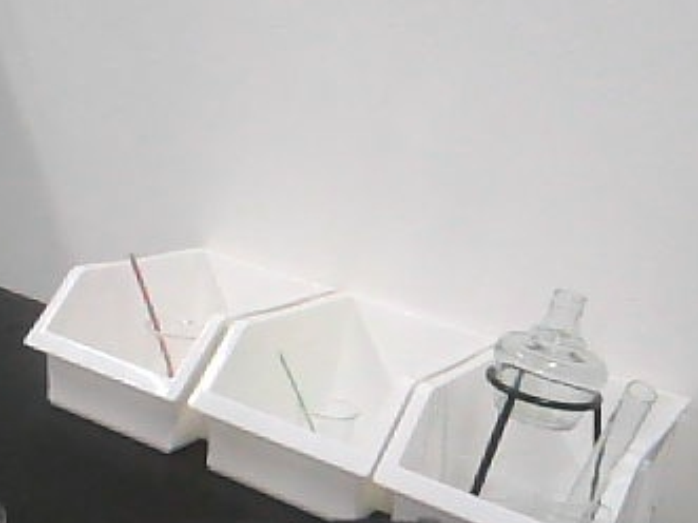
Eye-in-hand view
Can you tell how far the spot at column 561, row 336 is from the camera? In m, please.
Around 0.724 m
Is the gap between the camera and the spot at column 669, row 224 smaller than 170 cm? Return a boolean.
True
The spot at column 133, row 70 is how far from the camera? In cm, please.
Around 103.4 cm
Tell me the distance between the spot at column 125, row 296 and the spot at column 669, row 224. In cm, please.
Around 45.3 cm
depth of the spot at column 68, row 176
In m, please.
Around 1.085 m
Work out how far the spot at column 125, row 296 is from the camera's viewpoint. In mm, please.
Around 900 mm
